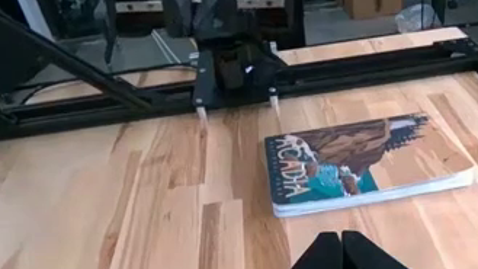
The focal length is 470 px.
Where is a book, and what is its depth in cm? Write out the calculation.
Position in the image: (375, 160)
Edges: (270, 178), (457, 147)
Size in pixels = sqrt((457 - 270)**2 + (178 - 147)**2) = 190 px
True size ~ 21.5 cm
Depth = focal length * true size / size in pixels = 470 * 21.5 / 190 = 53.2 cm
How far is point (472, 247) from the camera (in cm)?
42.9
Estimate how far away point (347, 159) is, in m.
0.55
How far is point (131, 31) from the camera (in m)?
0.48
